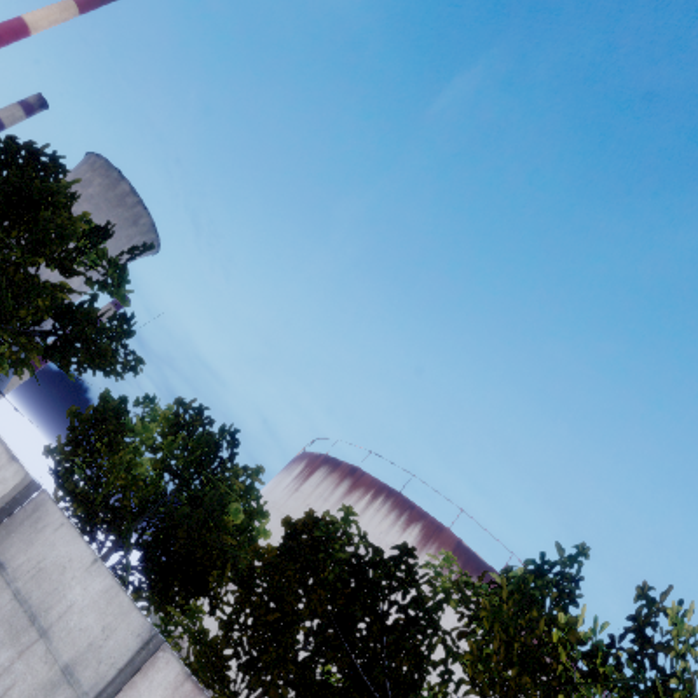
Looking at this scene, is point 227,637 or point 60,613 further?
point 227,637

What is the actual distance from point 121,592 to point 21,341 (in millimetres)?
9353

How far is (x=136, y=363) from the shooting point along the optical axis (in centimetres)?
1712

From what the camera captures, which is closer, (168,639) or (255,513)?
(168,639)

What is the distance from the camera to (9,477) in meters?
7.79

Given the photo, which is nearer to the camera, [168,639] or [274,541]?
[168,639]

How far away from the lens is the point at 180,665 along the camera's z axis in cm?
651

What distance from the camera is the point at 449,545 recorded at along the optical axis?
70482 mm

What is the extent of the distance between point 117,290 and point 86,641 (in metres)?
11.6

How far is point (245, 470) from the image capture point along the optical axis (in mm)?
15959

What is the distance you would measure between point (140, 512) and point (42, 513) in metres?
9.63

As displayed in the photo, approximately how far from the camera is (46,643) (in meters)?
6.70

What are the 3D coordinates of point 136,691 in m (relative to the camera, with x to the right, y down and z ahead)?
(-2.33, 3.68, 6.37)

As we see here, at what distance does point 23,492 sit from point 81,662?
239 cm

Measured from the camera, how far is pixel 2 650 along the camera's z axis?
21.9 ft

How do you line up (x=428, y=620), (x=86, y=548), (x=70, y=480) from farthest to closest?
(x=70, y=480)
(x=428, y=620)
(x=86, y=548)

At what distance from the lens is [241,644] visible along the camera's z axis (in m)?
9.26

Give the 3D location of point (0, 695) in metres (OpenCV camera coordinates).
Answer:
(-3.89, 3.80, 6.39)

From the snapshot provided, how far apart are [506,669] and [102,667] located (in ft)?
21.1

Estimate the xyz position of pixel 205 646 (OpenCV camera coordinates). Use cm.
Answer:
(-229, 458, 916)

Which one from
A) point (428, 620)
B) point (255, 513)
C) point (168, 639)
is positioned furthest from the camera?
point (255, 513)

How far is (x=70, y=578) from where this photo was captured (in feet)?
23.4

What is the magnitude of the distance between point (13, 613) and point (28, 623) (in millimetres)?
271
